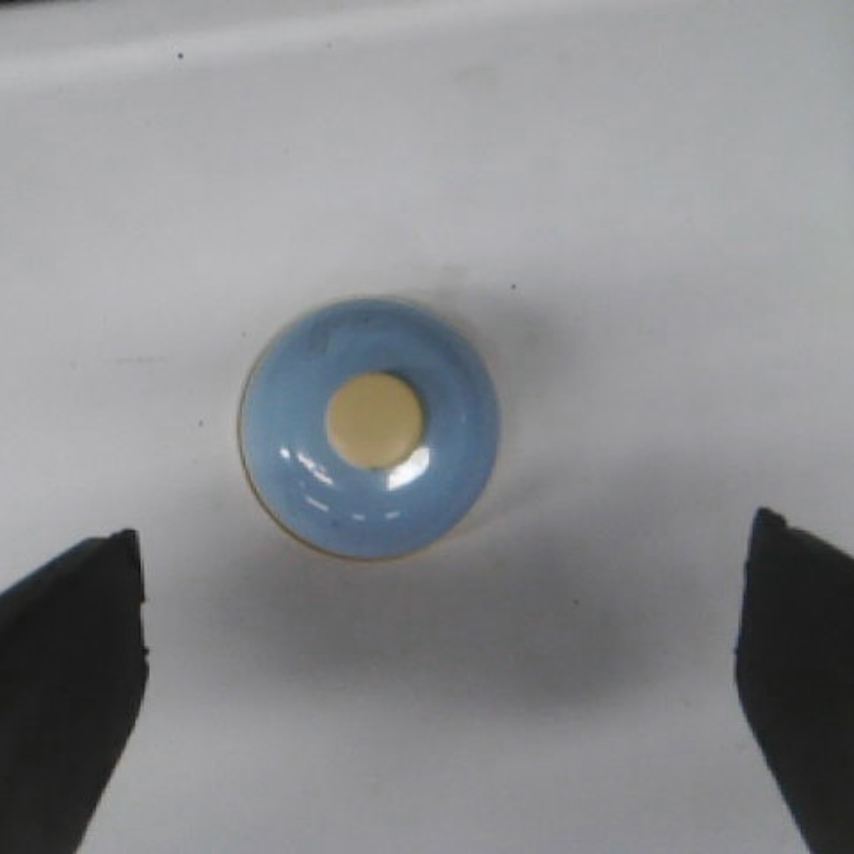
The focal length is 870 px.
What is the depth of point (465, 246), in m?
0.232
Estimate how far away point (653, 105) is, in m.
0.240
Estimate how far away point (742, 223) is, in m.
0.239
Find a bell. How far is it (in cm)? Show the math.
Position in the image: (370, 427)
Edges: (369, 298), (369, 559)
Span in the image = 559 - 298 = 261 px
Real span: about 6.0 cm
Distance from the camera = focal length * real span / span in the image = 870 * 6.0 / 261 = 20.0 cm
